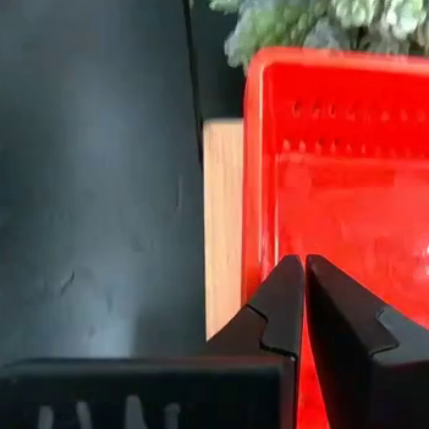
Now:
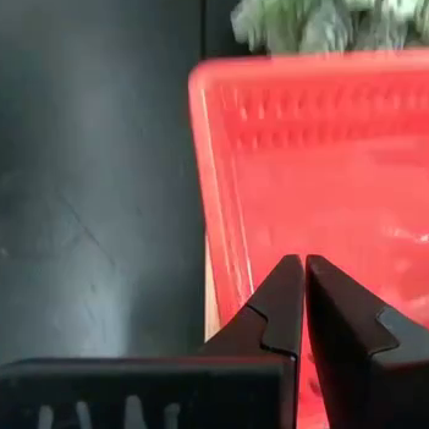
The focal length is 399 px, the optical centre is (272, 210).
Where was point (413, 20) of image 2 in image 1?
[415, 35]
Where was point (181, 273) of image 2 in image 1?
[183, 310]
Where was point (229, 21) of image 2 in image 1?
[222, 50]
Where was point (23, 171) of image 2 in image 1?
[18, 210]
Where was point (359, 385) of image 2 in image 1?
on the gripper
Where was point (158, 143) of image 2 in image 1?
[156, 175]
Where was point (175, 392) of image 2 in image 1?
on the gripper
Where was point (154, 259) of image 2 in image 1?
[155, 297]
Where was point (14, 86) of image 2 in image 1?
[9, 122]
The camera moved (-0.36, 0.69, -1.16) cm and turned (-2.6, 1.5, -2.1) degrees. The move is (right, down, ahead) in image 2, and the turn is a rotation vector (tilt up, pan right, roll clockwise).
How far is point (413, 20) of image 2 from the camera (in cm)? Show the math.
Same point in image 1: (415, 35)
Lens distortion: small
Without the rotation = (415, 35) rotated by (2.6, -1.5, 2.1) degrees = (413, 20)
Disparity in x = 413 - 413 = 0 px, too small to triangulate
Estimated depth: about 17.0 cm
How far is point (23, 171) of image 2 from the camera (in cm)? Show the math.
Same point in image 1: (18, 210)
Lens distortion: small
Without the rotation = (18, 210) rotated by (2.6, -1.5, 2.1) degrees = (3, 182)
Disparity in x = 3 - 23 = -20 px
Pixels from centre = 3 - 272 = -269 px
Depth = (focal length * move right - pixels from centre * move ahead) / disparity = (399 * (-0.36) - (-269) * (-1.16)) / (-20) = (-143.64 - 312.04) / (-20) = -455.68 / (-20) = 22.8 cm
